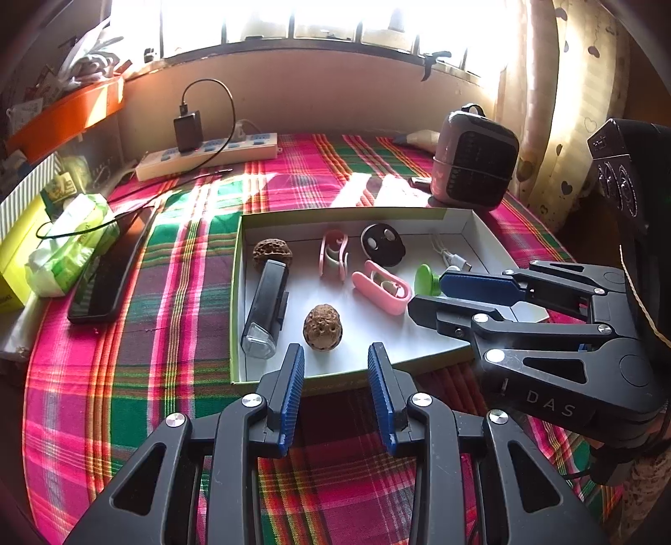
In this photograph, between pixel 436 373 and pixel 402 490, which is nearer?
pixel 402 490

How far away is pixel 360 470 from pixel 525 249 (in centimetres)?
33.5

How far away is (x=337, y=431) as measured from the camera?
0.137 metres

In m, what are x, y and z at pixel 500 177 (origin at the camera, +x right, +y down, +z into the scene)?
(0.220, -0.143, 0.271)

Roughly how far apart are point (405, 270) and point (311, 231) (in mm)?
92

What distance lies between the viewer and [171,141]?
16.30 inches

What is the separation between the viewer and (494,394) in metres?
0.075

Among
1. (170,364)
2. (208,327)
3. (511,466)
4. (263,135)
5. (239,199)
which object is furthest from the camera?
(263,135)

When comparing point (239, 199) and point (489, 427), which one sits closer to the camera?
point (489, 427)

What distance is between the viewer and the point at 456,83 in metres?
0.435

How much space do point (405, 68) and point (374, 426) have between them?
0.639 metres

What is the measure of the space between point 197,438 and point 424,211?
254mm

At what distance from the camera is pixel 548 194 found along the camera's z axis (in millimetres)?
634

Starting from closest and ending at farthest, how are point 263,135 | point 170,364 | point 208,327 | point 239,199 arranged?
point 170,364 → point 208,327 → point 239,199 → point 263,135

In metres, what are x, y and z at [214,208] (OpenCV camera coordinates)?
(-0.140, -0.088, 0.269)

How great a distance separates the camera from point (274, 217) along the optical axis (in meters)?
0.213

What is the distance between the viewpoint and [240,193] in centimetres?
29.2

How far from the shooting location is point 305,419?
140 millimetres

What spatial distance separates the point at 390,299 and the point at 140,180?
0.440 meters

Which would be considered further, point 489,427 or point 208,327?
point 208,327

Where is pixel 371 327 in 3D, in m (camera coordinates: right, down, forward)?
(0.027, 0.031, 0.185)

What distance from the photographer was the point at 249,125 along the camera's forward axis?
402mm

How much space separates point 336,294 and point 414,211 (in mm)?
117
